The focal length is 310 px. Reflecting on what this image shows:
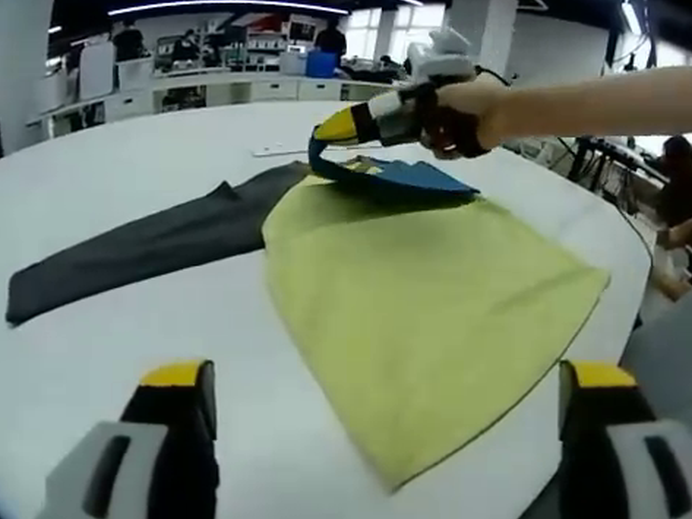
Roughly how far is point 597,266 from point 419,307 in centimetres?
28.6

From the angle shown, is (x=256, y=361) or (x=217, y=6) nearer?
(x=256, y=361)

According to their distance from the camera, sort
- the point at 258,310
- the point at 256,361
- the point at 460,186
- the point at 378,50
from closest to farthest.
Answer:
the point at 256,361 < the point at 258,310 < the point at 460,186 < the point at 378,50

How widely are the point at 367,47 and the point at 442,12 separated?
6.537 feet

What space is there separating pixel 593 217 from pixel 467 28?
4.300 meters

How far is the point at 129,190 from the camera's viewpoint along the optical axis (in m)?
0.388

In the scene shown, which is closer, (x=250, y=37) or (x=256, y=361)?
(x=256, y=361)

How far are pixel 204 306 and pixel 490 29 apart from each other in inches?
183.54

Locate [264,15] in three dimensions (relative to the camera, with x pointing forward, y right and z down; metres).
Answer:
(4.721, -1.894, -4.934)

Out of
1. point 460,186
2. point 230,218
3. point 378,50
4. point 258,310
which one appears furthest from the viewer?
point 378,50

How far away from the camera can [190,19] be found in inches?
162.84

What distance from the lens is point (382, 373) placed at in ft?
0.641

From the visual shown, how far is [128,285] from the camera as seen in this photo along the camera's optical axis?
0.240 meters

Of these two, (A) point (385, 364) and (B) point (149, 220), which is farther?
(B) point (149, 220)

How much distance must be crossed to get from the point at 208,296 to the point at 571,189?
76.8 cm

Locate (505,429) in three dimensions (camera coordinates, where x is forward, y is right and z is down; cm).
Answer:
(15.6, 9.7, 11.2)

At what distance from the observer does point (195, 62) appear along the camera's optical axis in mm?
4469

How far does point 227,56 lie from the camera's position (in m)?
4.704

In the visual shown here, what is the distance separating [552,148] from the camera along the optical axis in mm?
1945

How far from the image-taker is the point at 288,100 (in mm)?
2210

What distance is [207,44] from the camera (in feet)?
14.476

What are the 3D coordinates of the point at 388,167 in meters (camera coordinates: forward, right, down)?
(0.507, 0.071, -0.157)

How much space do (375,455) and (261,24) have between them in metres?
6.999
